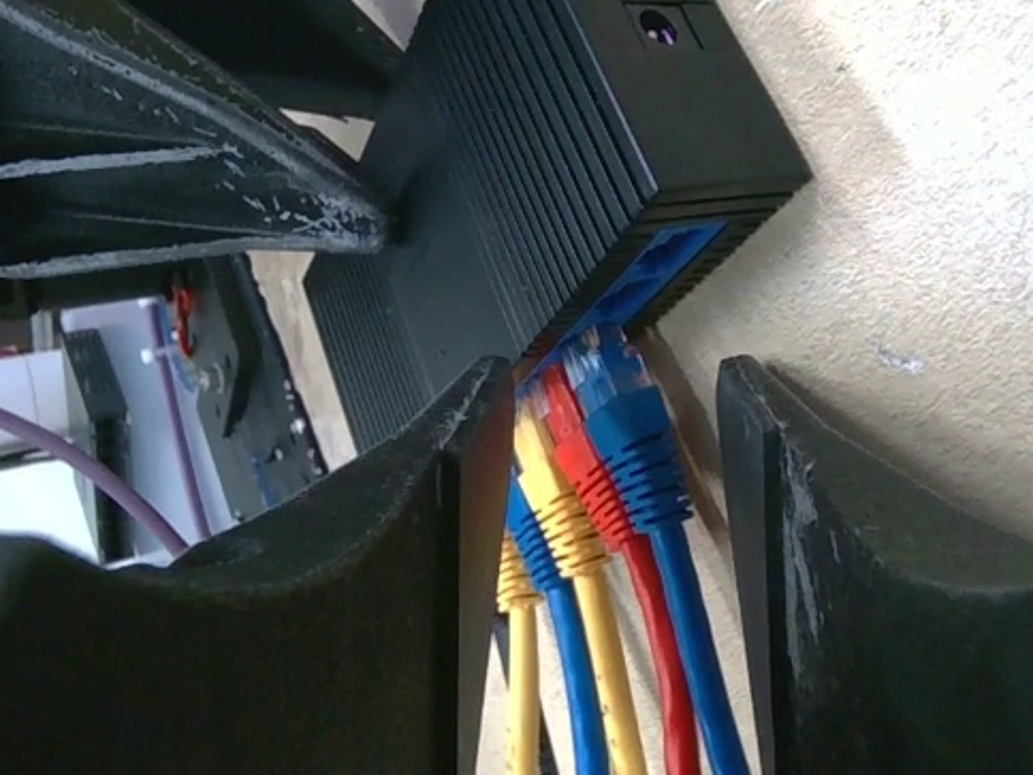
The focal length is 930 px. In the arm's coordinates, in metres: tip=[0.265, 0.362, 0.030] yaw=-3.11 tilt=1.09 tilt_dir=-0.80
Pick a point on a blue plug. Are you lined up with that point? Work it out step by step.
Blue plug: pixel (639, 438)
Going straight down, the gripper lands at: (652, 431)
Error right in the picture ≈ -0.003 m
Error up in the picture ≈ -0.002 m
Picture right, in the arm's axes = (cos(yaw), sin(yaw)) = (cos(-3.11), sin(-3.11)) = (-1.000, -0.032)
Picture up, in the arm's axes = (-sin(yaw), cos(yaw)) = (0.032, -1.000)
Move = error right × picture right + error up × picture up = -0.003 × (-1.000, -0.032) + (-0.002) × (0.032, -1.000) = (0.003, 0.002) m
Goal = tip + move = (0.265, 0.362) + (0.003, 0.002) = (0.268, 0.364) m
Length of the move = √(0.003² + 0.002²) = 0.004 m
Lined up (within 0.02 m)? 0.004 < 0.02, so yes
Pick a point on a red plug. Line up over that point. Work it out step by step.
Red plug: pixel (570, 423)
Going straight down, the gripper lands at: (652, 431)
Error right in the picture ≈ -0.018 m
Error up in the picture ≈ -0.002 m
Picture right, in the arm's axes = (cos(yaw), sin(yaw)) = (cos(-3.11), sin(-3.11)) = (-1.000, -0.032)
Picture up, in the arm's axes = (-sin(yaw), cos(yaw)) = (0.032, -1.000)
Move = error right × picture right + error up × picture up = -0.018 × (-1.000, -0.032) + (-0.002) × (0.032, -1.000) = (0.018, 0.003) m
Goal = tip + move = (0.265, 0.362) + (0.018, 0.003) = (0.283, 0.365) m
Length of the move = √(0.018² + 0.003²) = 0.018 m
Lined up to begin with (within 0.02 m)? 0.018 < 0.02, so yes
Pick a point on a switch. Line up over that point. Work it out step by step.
Switch: pixel (560, 114)
Going straight down, the gripper lands at: (652, 431)
Error right in the picture ≈ 0.001 m
Error up in the picture ≈ 0.050 m
Picture right, in the arm's axes = (cos(yaw), sin(yaw)) = (cos(-3.11), sin(-3.11)) = (-1.000, -0.032)
Picture up, in the arm's axes = (-sin(yaw), cos(yaw)) = (0.032, -1.000)
Move = error right × picture right + error up × picture up = 0.001 × (-1.000, -0.032) + 0.050 × (0.032, -1.000) = (0.001, -0.050) m
Goal = tip + move = (0.265, 0.362) + (0.001, -0.050) = (0.266, 0.312) m
Length of the move = √(0.001² + (-0.050)²) = 0.050 m
Lined up to begin with (within 0.02 m)? 0.050 ≥ 0.02, so no
